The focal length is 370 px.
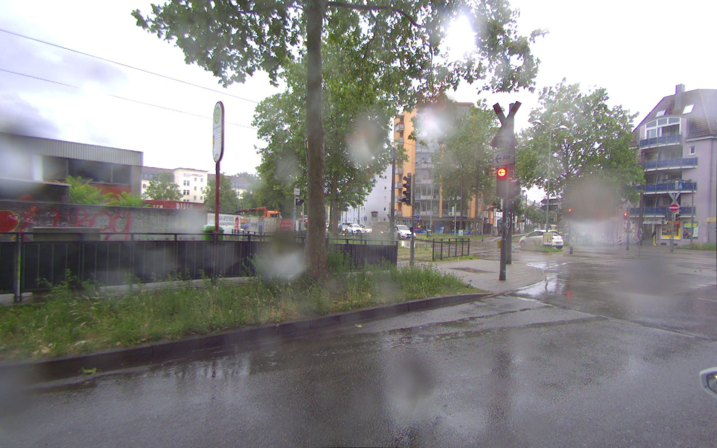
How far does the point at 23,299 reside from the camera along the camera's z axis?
529cm

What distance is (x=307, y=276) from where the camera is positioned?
6.88 metres

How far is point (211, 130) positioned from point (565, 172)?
4009 cm

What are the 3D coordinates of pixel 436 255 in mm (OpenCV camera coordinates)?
(3536, 1316, 17182)

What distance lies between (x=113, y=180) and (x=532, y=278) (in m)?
21.0

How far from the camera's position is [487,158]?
35.3ft

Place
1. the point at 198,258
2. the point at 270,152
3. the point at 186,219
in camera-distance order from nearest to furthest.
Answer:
1. the point at 198,258
2. the point at 186,219
3. the point at 270,152

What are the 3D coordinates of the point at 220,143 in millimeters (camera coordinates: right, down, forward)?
(-2774, -1567, 7226)

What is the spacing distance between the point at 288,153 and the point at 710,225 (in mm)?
47591

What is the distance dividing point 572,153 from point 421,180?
32.0 metres

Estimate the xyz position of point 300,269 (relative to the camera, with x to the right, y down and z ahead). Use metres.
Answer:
(-1.12, 0.77, 6.78)

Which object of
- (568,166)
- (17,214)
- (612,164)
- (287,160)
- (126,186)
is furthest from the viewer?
(568,166)

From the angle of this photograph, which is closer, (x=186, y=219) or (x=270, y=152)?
(x=186, y=219)

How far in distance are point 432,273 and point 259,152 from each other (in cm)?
2070

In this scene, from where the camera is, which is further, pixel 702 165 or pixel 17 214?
pixel 702 165

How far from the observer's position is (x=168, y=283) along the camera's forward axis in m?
6.19

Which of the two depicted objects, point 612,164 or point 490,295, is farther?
point 612,164

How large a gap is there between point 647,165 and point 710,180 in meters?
6.06

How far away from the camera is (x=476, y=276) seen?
10.8m

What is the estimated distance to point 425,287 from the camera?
7.44 m

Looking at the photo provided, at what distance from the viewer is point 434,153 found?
56.4m

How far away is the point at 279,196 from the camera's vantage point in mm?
55448

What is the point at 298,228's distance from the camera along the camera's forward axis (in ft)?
22.8
